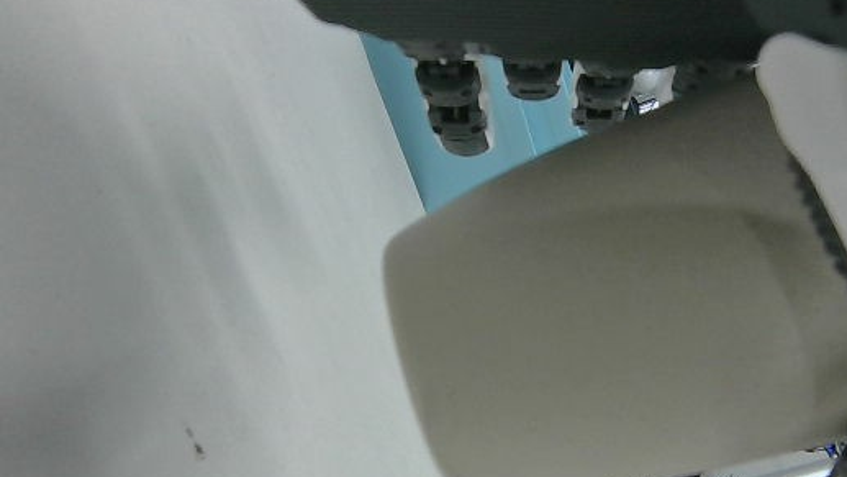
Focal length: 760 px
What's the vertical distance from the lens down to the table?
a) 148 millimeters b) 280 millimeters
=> a
